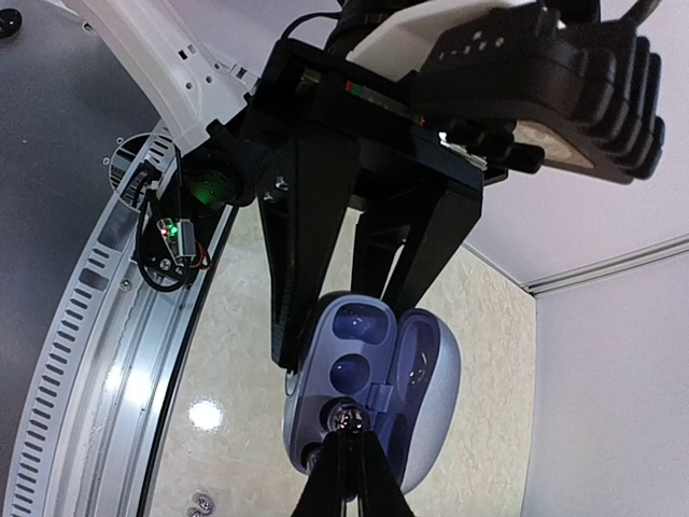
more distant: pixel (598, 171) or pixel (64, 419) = pixel (64, 419)
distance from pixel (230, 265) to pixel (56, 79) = 12 inches
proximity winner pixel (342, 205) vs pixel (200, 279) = pixel (342, 205)
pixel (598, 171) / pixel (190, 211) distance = 14 inches
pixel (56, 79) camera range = 12 inches
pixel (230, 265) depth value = 15 inches
